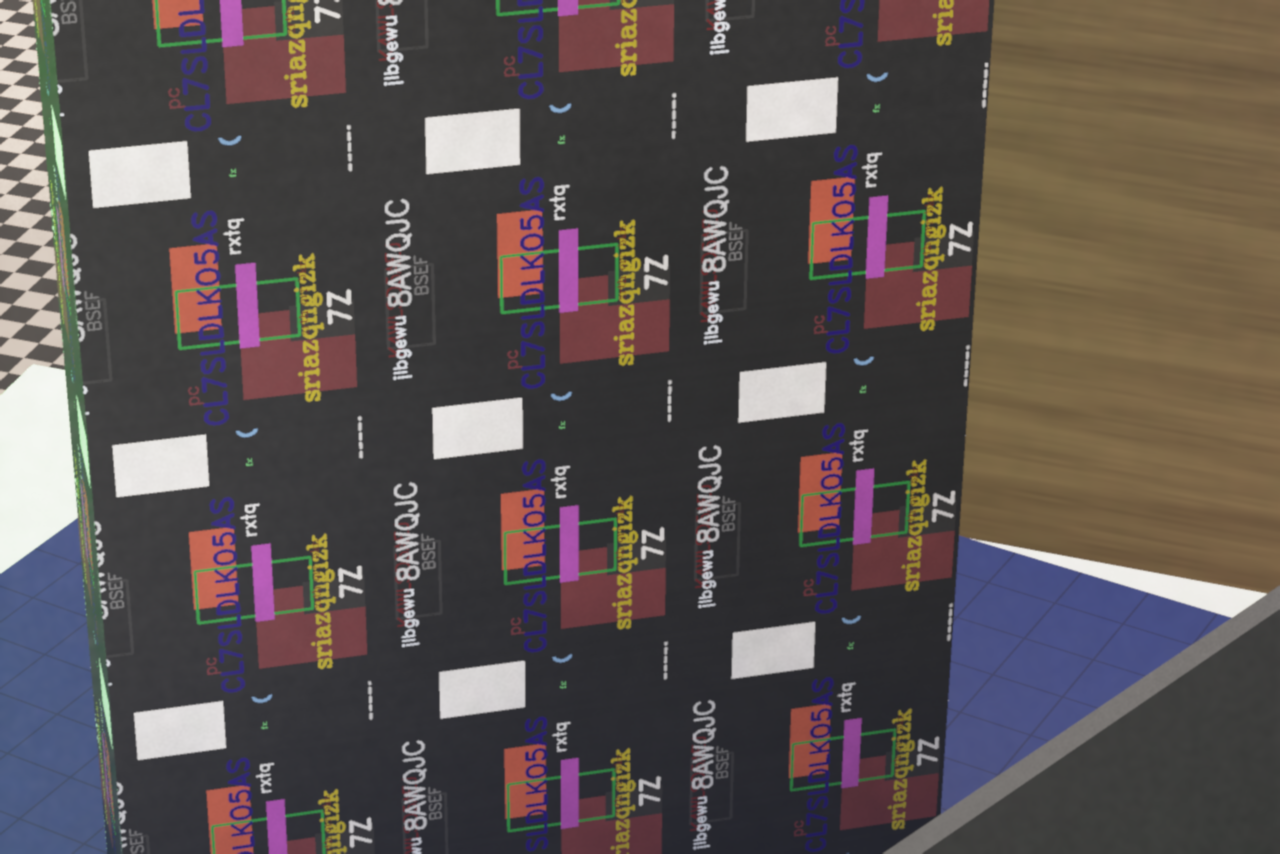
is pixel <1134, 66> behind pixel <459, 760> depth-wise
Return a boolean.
true
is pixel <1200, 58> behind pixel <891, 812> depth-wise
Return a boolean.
true
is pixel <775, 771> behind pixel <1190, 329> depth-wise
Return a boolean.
false
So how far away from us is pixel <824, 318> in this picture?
75.9 centimetres, roughly.
